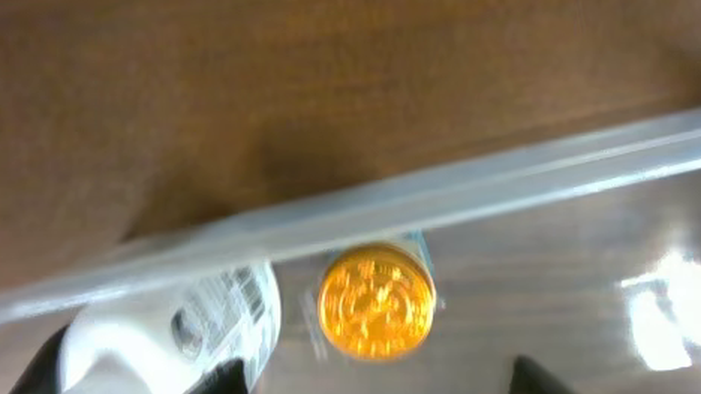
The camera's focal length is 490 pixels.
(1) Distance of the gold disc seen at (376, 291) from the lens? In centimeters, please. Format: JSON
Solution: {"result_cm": 16.5}
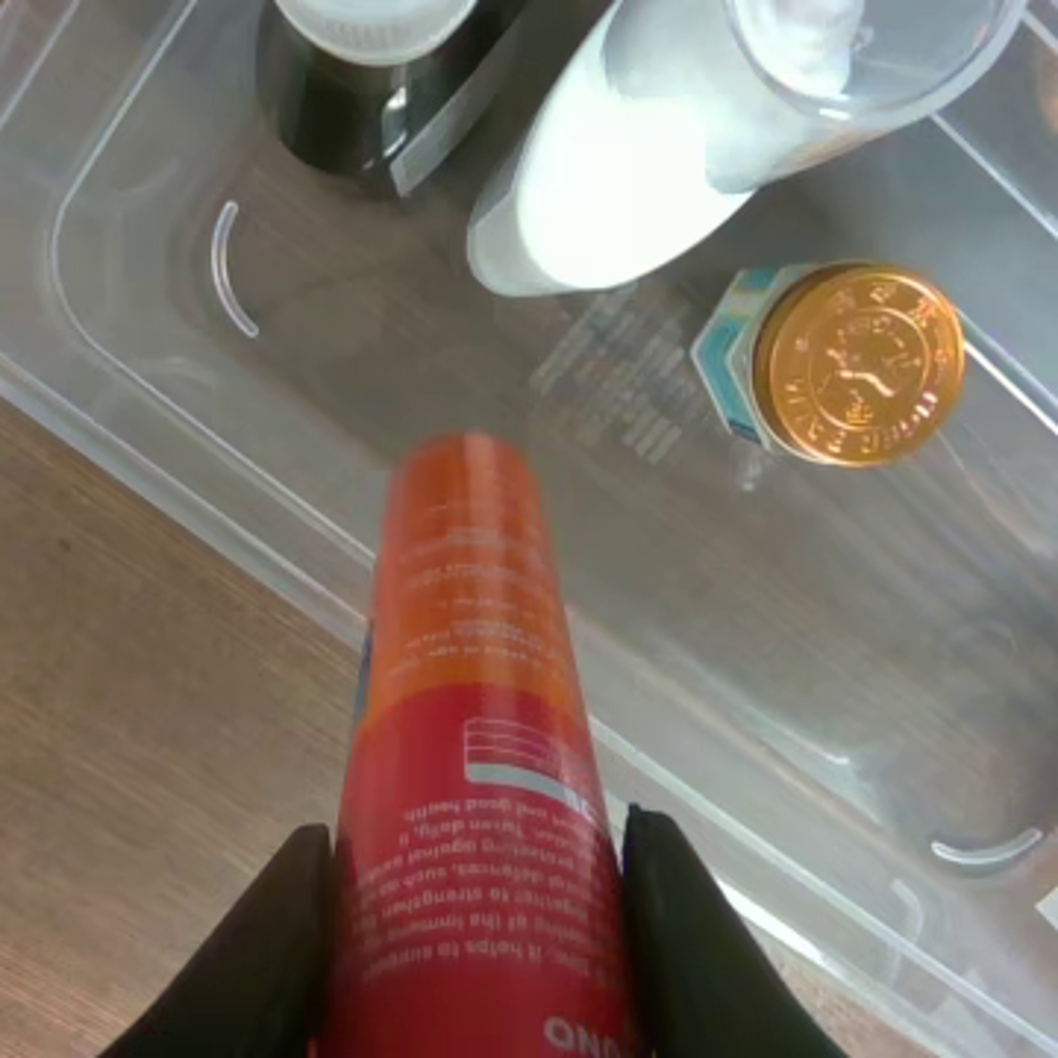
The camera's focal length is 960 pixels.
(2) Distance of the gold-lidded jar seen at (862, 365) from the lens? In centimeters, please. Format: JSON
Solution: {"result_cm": 18.6}
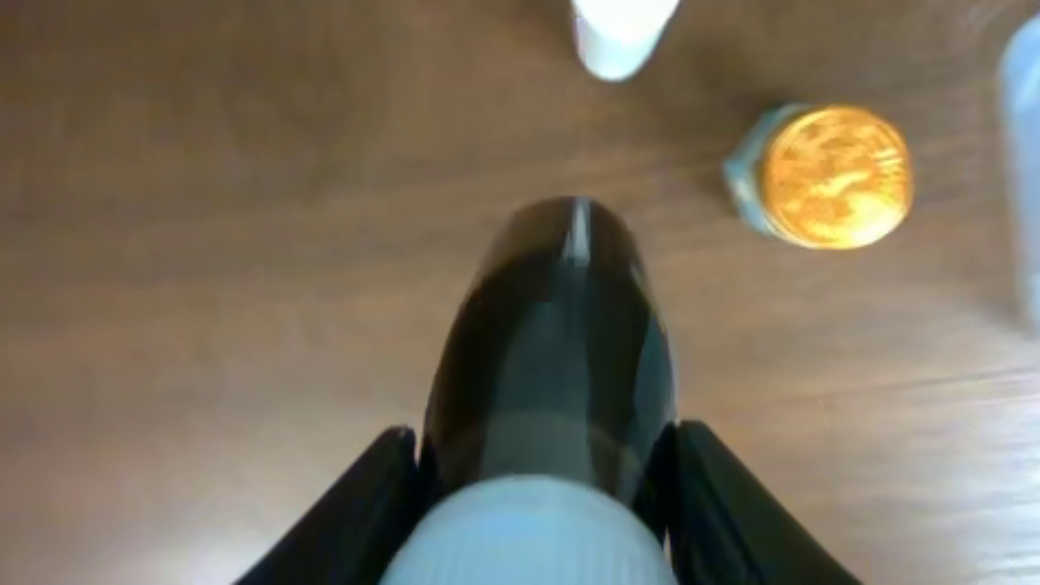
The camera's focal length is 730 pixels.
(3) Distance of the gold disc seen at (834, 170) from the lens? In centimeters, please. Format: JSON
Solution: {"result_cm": 19.3}
